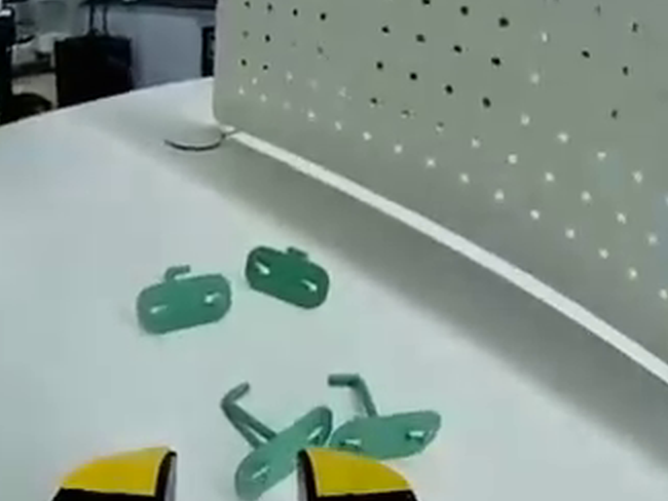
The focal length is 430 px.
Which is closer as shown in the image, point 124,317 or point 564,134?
point 124,317

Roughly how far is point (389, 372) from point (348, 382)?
0.02 meters

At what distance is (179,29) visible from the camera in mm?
1839

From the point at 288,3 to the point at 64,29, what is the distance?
4650 mm

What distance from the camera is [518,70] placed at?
22.3 centimetres

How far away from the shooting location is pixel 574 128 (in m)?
0.22

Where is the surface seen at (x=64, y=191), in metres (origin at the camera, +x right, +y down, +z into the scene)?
(-0.189, -0.043, 0.264)

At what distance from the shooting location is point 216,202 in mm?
287

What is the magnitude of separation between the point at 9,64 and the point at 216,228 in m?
0.63

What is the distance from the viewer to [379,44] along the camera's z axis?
267mm

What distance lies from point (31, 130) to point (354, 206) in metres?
0.33

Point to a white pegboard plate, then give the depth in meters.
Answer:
(558,50), 0.203 meters

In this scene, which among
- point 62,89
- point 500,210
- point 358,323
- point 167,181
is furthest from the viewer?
point 62,89

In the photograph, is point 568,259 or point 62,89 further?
point 62,89

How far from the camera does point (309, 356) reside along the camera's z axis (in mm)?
194

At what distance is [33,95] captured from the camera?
2.62 m

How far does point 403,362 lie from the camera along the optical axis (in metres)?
0.20

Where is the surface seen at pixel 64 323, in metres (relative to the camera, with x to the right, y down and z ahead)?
(-0.124, 0.035, 0.173)
